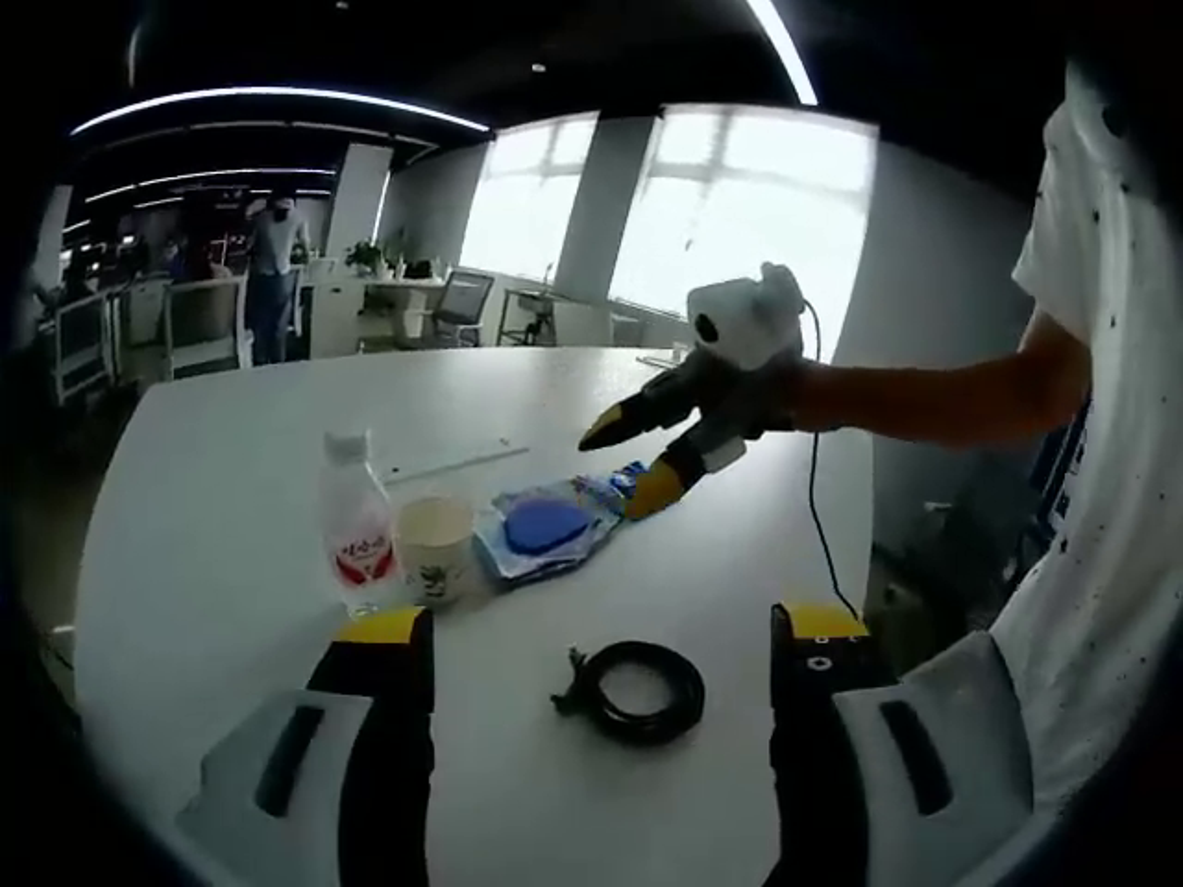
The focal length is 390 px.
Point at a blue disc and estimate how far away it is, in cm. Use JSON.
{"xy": [540, 525], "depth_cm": 43.0}
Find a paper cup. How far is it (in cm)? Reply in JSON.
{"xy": [433, 531], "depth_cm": 29.8}
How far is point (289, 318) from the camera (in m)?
1.924
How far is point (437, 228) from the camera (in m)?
4.218
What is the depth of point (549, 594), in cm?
35.6
